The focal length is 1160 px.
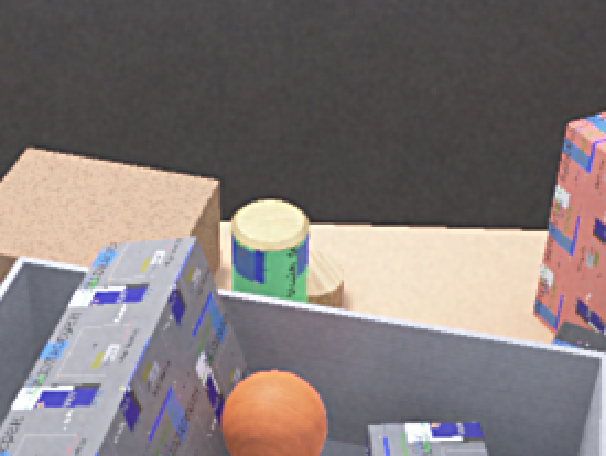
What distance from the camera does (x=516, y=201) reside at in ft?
3.723

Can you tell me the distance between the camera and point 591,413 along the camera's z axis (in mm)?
717

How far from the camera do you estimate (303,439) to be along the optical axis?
0.665 m

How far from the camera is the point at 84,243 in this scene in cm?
83.3

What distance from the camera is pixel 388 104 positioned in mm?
1068

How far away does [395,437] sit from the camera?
71.0 cm

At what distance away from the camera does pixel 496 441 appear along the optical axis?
30.19 inches
